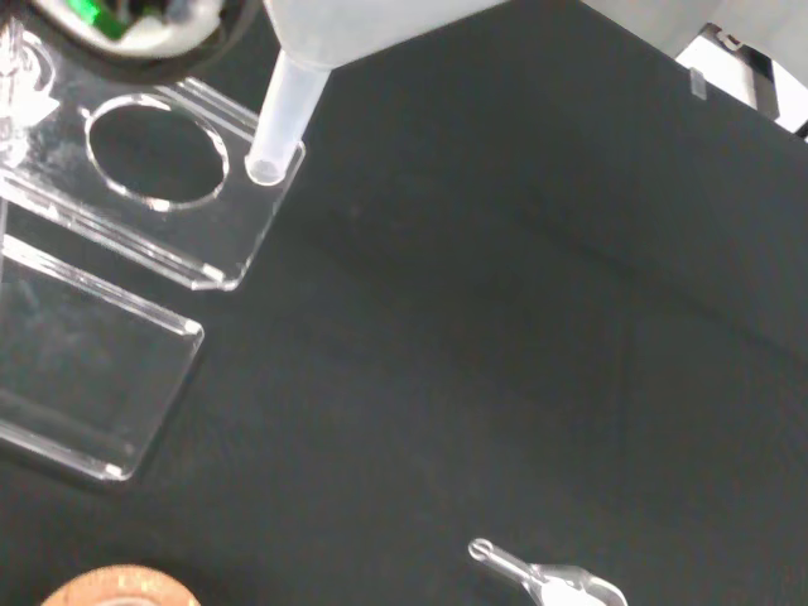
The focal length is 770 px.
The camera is 38.9 cm above the table.
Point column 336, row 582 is 0.0 cm above the table.
